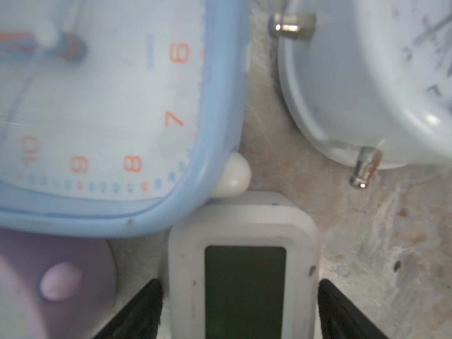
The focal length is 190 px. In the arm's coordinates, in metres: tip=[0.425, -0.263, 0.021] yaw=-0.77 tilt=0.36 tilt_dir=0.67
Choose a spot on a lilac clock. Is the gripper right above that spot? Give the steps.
Lilac clock: at (15, 285)
Where the gripper would land: (244, 285)
Offset right in the picture ≈ -0.071 m
Offset up in the picture ≈ 0.023 m
Picture right, in the arm's axes = (cos(yaw), sin(yaw)) = (cos(-0.77), sin(-0.77)) = (0.718, -0.696)
Picture up, in the arm's axes = (-sin(yaw), cos(yaw)) = (0.696, 0.718)
Move = offset right × picture right + offset up × picture up = -0.071 × (0.718, -0.696) + 0.023 × (0.696, 0.718) = (-0.035, 0.066) m
New position = tip + move = (0.425, -0.263) + (-0.035, 0.066) = (0.390, -0.197) m
Distance to move = √((-0.035)² + 0.066²) = 0.075 m
Lined up (within 0.02 m)? 0.075 ≥ 0.02, so no
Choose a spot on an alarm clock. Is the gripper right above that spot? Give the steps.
Alarm clock: at (243, 270)
Where the gripper would land: (244, 285)
Offset right in the picture ≈ -0.002 m
Offset up in the picture ≈ 0.022 m
Picture right, in the arm's axes = (cos(yaw), sin(yaw)) = (cos(-0.77), sin(-0.77)) = (0.718, -0.696)
Picture up, in the arm's axes = (-sin(yaw), cos(yaw)) = (0.696, 0.718)
Move = offset right × picture right + offset up × picture up = -0.002 × (0.718, -0.696) + 0.022 × (0.696, 0.718) = (0.014, 0.017) m
New position = tip + move = (0.425, -0.263) + (0.014, 0.017) = (0.439, -0.246) m
Distance to move = √(0.014² + 0.017²) = 0.022 m
Lined up (within 0.02 m)? 0.022 ≥ 0.02, so no
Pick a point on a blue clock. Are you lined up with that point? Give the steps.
Blue clock: at (90, 104)
Where the gripper would land: (244, 285)
Offset right in the picture ≈ -0.044 m
Offset up in the picture ≈ 0.073 m
Picture right, in the arm's axes = (cos(yaw), sin(yaw)) = (cos(-0.77), sin(-0.77)) = (0.718, -0.696)
Picture up, in the arm's axes = (-sin(yaw), cos(yaw)) = (0.696, 0.718)
Move = offset right × picture right + offset up × picture up = -0.044 × (0.718, -0.696) + 0.073 × (0.696, 0.718) = (0.019, 0.083) m
New position = tip + move = (0.425, -0.263) + (0.019, 0.083) = (0.444, -0.180) m
Distance to move = √(0.019² + 0.083²) = 0.085 m
Lined up (within 0.02 m)? 0.085 ≥ 0.02, so no
